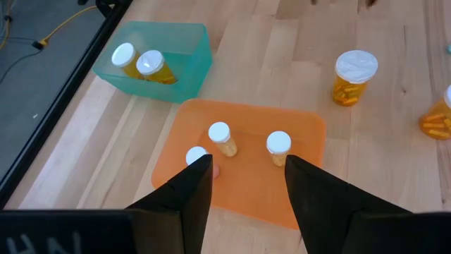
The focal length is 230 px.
> For someone opposite the camera, to bring the round white cap at pixel (124,53) closer to the bottle at pixel (356,65), should I say move it to your right or left?
left
> Going by the picture, should the bottle at pixel (356,65) be shifted right or left to make it more off-centre?
right
